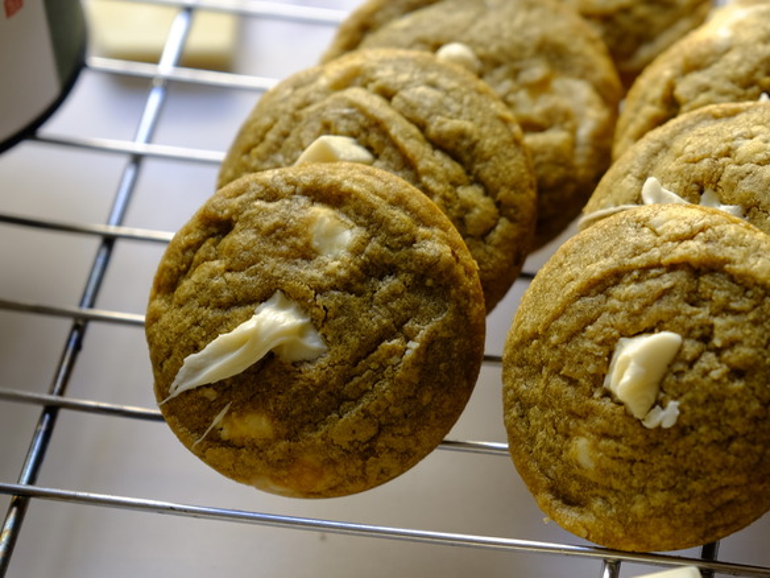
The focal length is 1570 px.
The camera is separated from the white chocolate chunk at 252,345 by 31 cm.
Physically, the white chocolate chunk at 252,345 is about 3 cm in length.
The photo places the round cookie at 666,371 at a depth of 30 cm.
